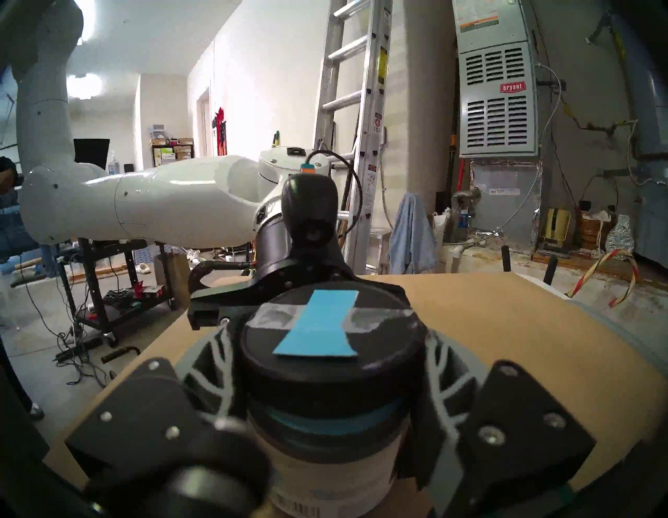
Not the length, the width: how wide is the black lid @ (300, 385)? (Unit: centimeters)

6.3 centimeters

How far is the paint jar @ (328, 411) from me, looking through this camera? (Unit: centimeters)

7.3 centimeters

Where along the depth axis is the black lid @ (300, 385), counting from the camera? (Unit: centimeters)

7.2 centimeters

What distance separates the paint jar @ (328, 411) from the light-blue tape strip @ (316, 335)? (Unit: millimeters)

26 millimeters

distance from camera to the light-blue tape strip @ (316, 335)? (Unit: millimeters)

91 millimeters

